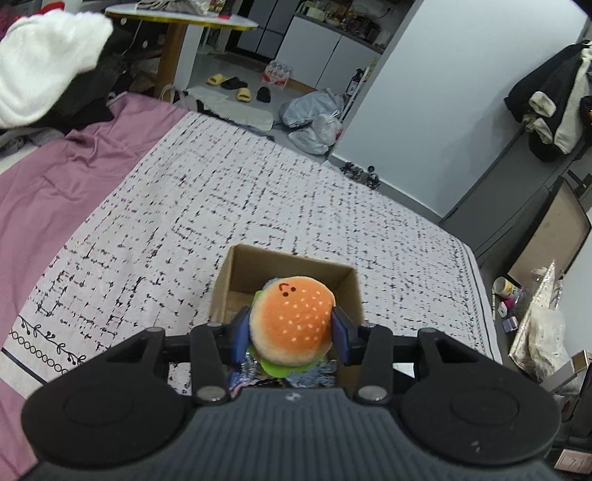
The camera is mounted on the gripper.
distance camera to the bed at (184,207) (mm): 433
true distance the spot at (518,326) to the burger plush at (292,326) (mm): 846
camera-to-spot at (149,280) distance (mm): 312
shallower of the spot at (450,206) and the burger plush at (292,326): burger plush at (292,326)
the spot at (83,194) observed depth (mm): 376
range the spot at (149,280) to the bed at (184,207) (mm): 163
